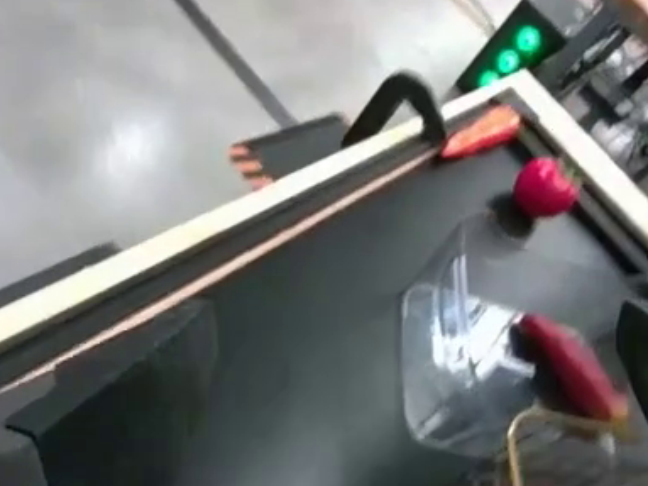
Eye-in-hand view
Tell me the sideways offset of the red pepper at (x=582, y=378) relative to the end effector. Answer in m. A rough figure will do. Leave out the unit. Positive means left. -0.18
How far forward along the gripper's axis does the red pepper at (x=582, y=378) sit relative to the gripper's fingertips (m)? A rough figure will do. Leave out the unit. 0.33
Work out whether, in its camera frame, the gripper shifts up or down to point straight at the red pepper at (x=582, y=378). down
